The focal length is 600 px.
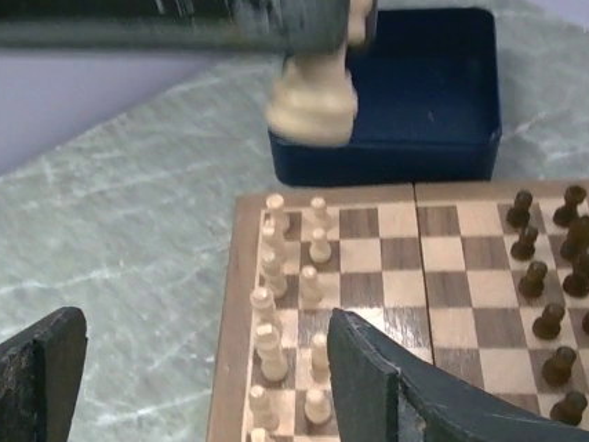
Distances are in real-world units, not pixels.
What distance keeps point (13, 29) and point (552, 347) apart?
1.237 ft

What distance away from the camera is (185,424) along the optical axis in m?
0.403

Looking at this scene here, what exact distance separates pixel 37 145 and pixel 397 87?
0.377 meters

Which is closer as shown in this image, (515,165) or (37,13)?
(37,13)

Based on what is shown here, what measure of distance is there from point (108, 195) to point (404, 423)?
0.509m

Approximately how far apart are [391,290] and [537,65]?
31.4 centimetres

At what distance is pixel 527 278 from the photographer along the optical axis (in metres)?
0.411

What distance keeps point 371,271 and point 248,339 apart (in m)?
0.102

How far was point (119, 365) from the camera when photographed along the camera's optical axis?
0.437m

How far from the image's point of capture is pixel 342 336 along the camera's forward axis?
5.12 inches

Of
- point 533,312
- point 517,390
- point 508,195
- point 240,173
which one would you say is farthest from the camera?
point 240,173

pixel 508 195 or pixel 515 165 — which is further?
pixel 515 165

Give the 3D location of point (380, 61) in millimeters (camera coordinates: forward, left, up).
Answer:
(636, -85, 163)

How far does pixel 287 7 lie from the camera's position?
0.308 ft

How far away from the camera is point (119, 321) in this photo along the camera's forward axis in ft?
1.517

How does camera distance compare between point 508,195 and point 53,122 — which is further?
point 53,122

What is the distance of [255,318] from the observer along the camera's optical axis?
42.2 cm

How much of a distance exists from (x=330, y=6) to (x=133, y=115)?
57.0 centimetres

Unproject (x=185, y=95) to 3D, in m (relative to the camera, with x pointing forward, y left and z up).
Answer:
(0.640, 0.118, 0.134)

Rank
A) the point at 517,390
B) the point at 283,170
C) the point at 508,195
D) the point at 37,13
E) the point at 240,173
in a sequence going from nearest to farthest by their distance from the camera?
1. the point at 37,13
2. the point at 517,390
3. the point at 508,195
4. the point at 283,170
5. the point at 240,173

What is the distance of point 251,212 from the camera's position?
1.610ft

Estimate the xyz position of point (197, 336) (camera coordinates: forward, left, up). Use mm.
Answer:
(448, 74, -88)

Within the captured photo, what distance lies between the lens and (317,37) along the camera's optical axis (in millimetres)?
95
